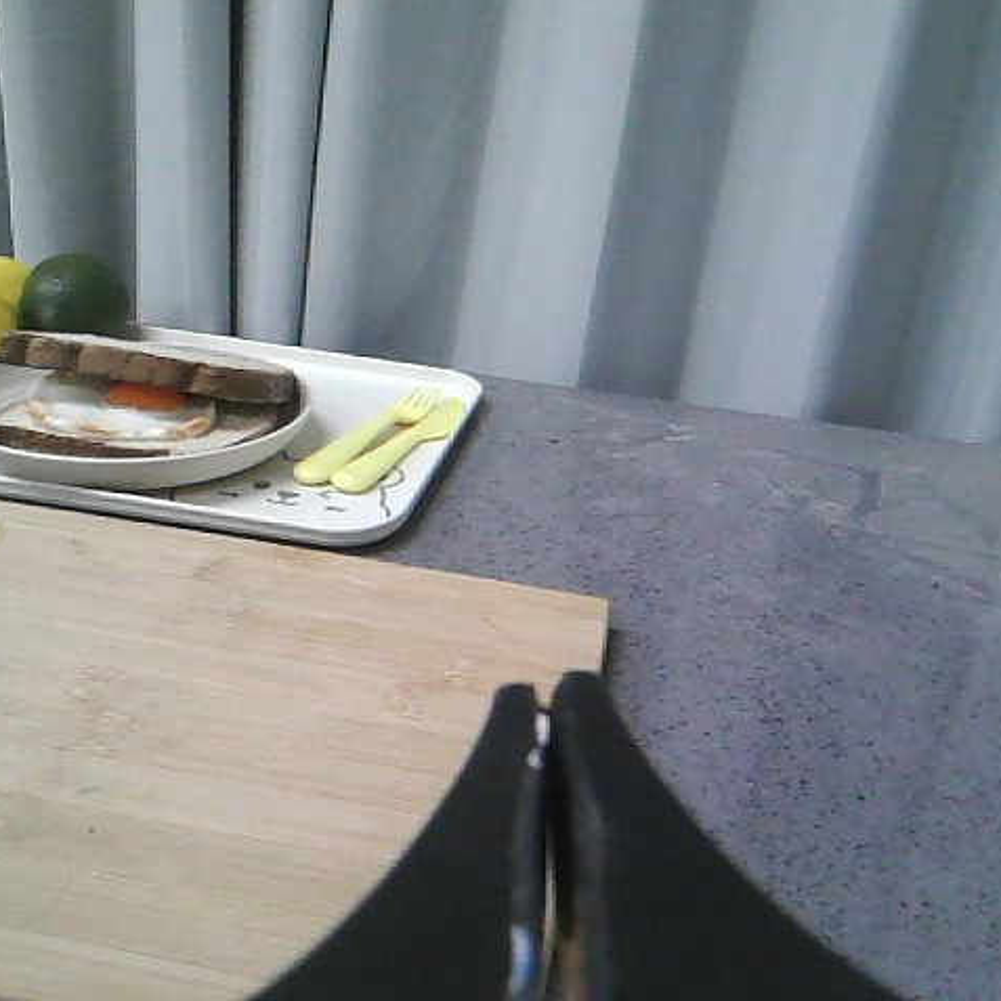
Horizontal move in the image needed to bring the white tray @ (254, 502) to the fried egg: left.
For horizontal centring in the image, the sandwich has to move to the right.
